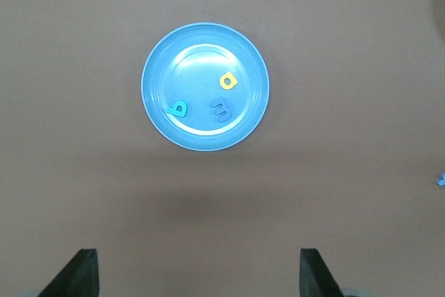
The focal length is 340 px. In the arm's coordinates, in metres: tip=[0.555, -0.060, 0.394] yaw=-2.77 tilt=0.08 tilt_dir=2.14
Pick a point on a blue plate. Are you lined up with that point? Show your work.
Blue plate: at (192, 52)
Where the gripper would land: (211, 125)
Offset right in the image ≈ -0.027 m
Offset up in the image ≈ 0.117 m
Image right, in the arm's axes = (cos(yaw), sin(yaw)) = (cos(-2.77), sin(-2.77)) = (-0.932, -0.363)
Image up, in the arm's axes = (-sin(yaw), cos(yaw)) = (0.363, -0.932)
Move = offset right × image right + offset up × image up = -0.027 × (-0.932, -0.363) + 0.117 × (0.363, -0.932) = (0.068, -0.099) m
Goal = tip + move = (0.555, -0.060) + (0.068, -0.099) = (0.623, -0.159) m
Length of the move = √(0.068² + (-0.099)²) = 0.120 m
Lined up (within 0.02 m)? 0.120 ≥ 0.02, so no
